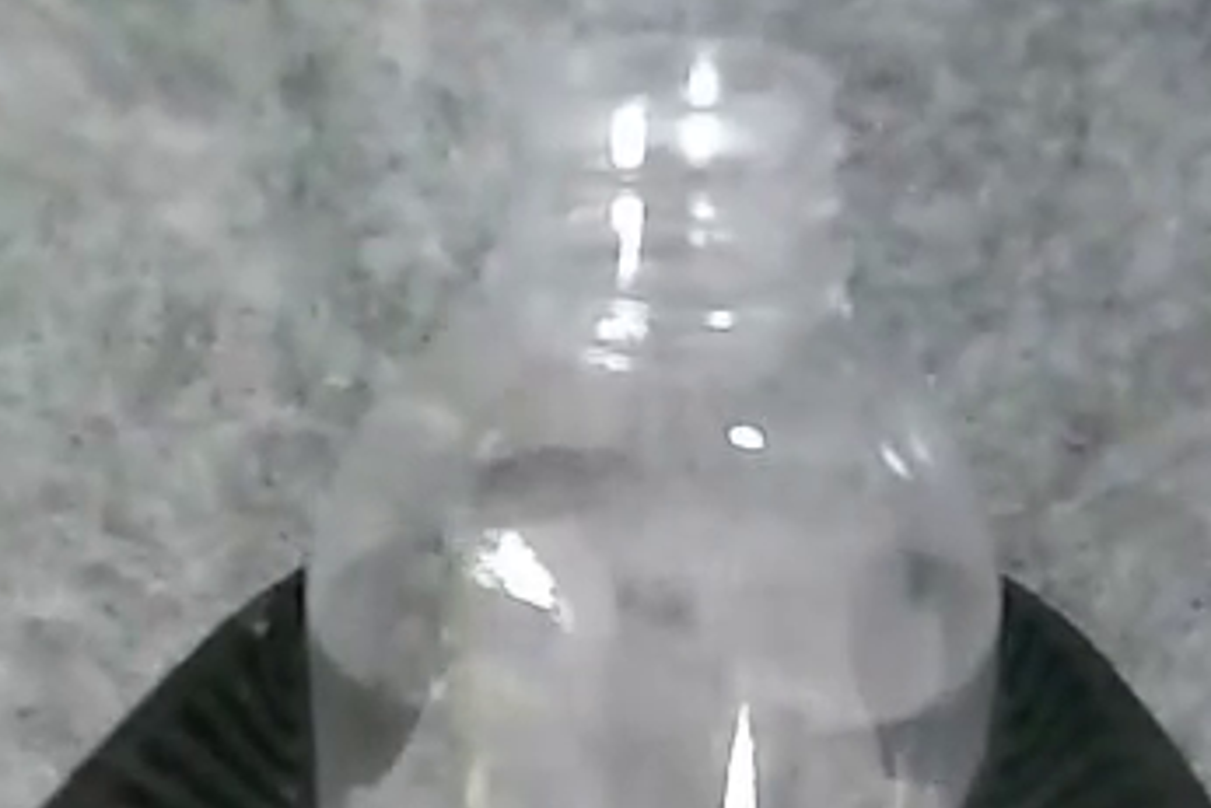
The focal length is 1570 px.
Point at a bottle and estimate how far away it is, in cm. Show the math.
Position in the image: (652, 592)
Opposite edges: (313, 603), (995, 603)
Apparent span = 995 − 313 = 682 px
Physical span ≈ 4.9 cm
Depth = focal length × physical span ÷ apparent span = 1570 × 4.9 ÷ 682 = 11.3 cm
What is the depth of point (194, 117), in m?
0.10
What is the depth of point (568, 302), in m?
0.10
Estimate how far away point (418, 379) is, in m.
0.11
